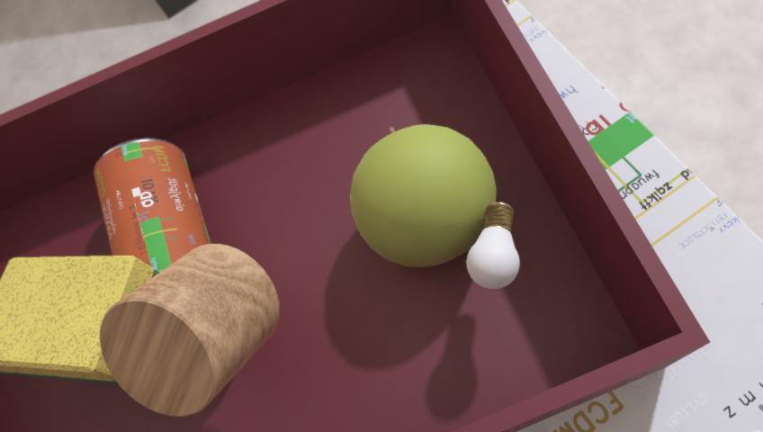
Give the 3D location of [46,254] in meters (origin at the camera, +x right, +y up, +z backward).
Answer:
(-0.215, -0.025, -0.411)

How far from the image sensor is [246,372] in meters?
0.362

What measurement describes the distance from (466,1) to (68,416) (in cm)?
33.3

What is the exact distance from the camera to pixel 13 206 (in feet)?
1.405

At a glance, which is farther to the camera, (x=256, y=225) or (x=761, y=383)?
(x=256, y=225)

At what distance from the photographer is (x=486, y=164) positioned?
1.062ft

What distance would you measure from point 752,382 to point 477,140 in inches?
7.62

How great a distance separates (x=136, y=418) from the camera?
0.363 m

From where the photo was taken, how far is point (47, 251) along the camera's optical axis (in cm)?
41.2

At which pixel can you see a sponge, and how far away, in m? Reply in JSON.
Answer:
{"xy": [62, 313], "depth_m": 0.312}

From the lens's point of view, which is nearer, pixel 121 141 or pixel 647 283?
pixel 647 283

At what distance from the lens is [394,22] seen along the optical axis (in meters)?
0.411

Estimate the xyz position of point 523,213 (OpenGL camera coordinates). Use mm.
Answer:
(81, 1, -368)

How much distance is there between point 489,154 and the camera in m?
0.384

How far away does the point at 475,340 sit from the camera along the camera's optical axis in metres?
0.347

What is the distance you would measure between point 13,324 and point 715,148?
130.5 centimetres

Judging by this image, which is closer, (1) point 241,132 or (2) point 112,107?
(2) point 112,107

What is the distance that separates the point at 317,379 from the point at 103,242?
0.551 feet
